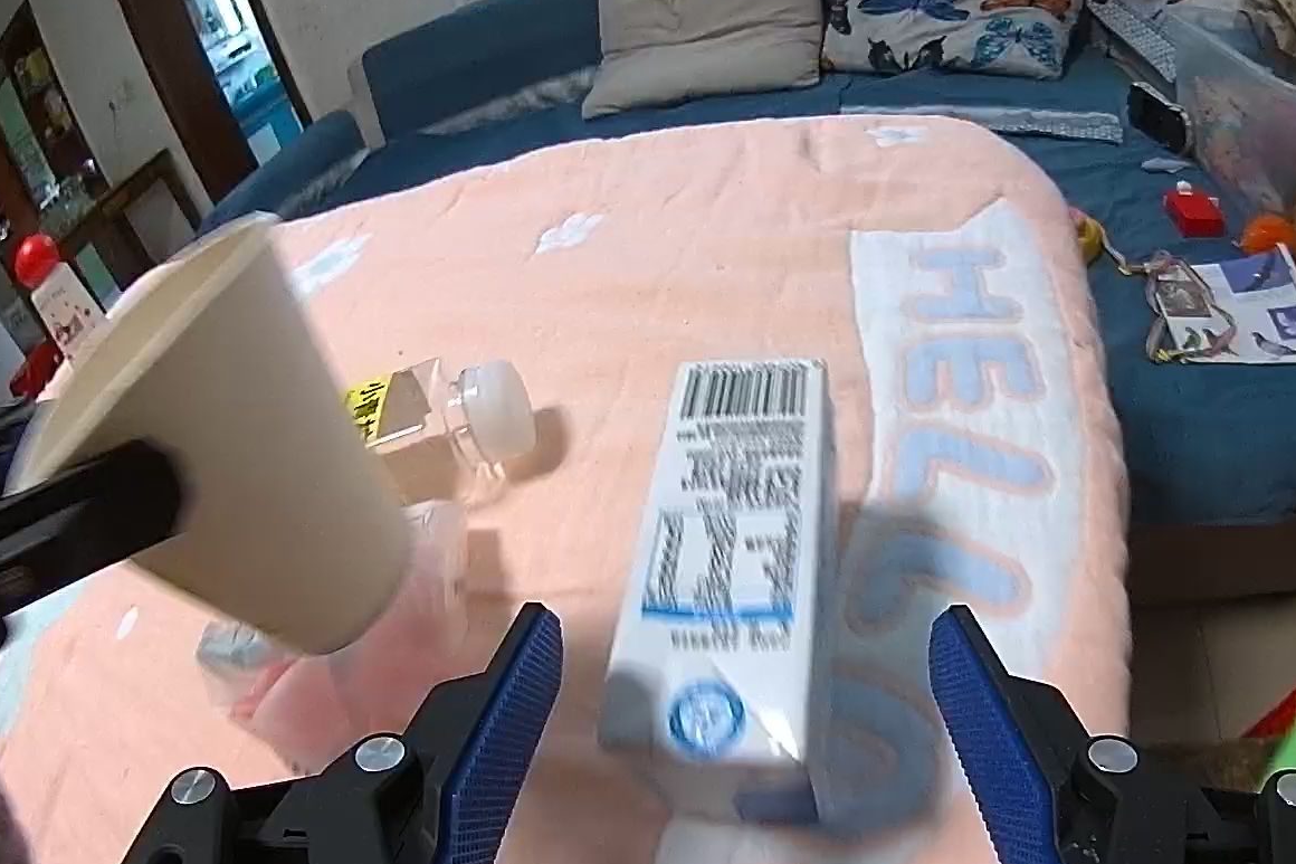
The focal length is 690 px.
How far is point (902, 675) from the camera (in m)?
0.18
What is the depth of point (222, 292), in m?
0.09
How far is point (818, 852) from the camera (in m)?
0.15
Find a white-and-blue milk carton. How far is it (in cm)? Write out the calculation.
Position in the image: (729, 580)
Opposite edges: (631, 577), (822, 594)
Size in pixels = √((822 − 631)² + (594 − 577)²) = 192 px
Actual size ≈ 4.1 cm
Depth = focal length × actual size / size in pixels = 690 × 4.1 / 192 = 14.7 cm
